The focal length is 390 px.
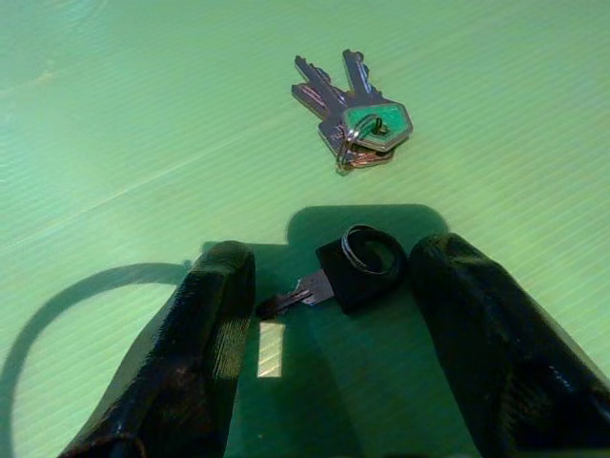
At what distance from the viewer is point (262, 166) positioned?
131 millimetres

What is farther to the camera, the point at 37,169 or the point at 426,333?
the point at 37,169

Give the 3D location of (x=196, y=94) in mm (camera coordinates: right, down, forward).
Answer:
(-41, -49, 145)

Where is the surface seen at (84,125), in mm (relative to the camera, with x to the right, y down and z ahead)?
(-81, -37, 141)

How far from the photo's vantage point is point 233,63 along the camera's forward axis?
15.1cm

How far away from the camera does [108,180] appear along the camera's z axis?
13.1 cm

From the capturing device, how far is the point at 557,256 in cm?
11.5

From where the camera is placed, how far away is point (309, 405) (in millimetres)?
98

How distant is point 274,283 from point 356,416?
0.134 feet

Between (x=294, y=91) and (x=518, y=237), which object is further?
(x=294, y=91)

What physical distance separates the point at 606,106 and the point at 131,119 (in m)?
0.173

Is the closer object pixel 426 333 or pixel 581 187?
pixel 426 333

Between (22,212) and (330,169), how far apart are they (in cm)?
10.3

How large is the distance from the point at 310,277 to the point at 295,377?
0.087 feet

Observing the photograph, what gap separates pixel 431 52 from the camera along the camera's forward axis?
15.0 centimetres

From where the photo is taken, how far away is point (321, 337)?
0.105 metres

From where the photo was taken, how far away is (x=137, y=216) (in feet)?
0.408

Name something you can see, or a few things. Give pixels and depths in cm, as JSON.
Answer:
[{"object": "black-headed key", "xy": [335, 276], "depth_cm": 10.5}]
